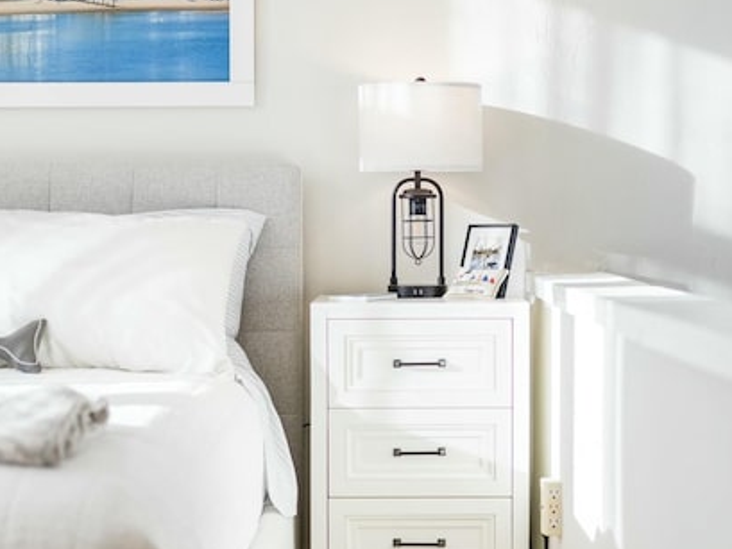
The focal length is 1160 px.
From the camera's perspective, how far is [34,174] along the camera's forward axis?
3.09 m

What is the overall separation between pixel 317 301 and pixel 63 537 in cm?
146

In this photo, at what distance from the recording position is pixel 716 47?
3.12 meters

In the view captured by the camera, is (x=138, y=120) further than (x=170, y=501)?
Yes

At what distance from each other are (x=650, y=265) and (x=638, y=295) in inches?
47.5

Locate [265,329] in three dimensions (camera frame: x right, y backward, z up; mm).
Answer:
(-262, -3037, -145)

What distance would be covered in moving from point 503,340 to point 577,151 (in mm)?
645

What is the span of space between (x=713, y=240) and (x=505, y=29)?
0.80 metres

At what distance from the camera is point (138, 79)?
318 cm

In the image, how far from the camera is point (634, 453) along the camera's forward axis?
1.80 meters

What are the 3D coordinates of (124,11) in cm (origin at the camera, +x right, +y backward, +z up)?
(-67, -322, 73)

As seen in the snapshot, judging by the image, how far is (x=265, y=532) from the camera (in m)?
2.47

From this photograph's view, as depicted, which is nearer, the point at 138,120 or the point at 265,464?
the point at 265,464

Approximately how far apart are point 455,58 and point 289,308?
814 millimetres

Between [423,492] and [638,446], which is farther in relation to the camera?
[423,492]

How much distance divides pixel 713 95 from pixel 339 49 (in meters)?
1.02

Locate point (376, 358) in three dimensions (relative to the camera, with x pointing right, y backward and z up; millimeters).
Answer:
(26, -2788, -203)

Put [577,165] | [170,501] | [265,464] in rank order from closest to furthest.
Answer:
1. [170,501]
2. [265,464]
3. [577,165]

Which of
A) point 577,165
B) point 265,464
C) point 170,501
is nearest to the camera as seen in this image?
point 170,501

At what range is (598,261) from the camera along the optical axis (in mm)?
3128

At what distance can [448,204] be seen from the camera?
10.3 feet

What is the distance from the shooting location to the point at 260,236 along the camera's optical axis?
120 inches

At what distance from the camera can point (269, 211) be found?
3.05 metres
